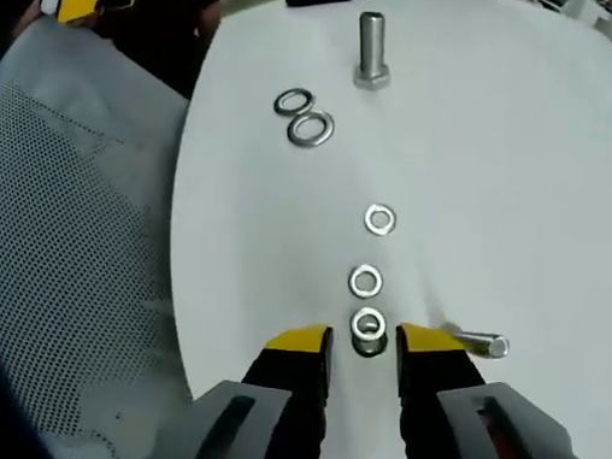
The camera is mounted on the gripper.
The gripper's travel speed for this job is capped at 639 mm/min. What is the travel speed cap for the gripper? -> 639 mm/min
What is the depth value of the washer at (369, 324) in cm? Roughly is fine. -> 13 cm
Between point (178, 315) and point (153, 99), which is at greater depth? -> point (153, 99)
Kindly provide the distance between the desk at (554, 166) and the stud at (371, 48). (Unit: cm) Roughly is fine. -> 18 cm
Which is further off, the desk at (554, 166) or point (409, 342)? -> the desk at (554, 166)
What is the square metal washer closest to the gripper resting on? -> The washer closest to the gripper is round, not square, and it sits over another dark metal ring or nut-like part.
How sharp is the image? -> Somewhat soft and slightly blurry.
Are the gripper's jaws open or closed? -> The gripper is open, with a gap between its two fingers.
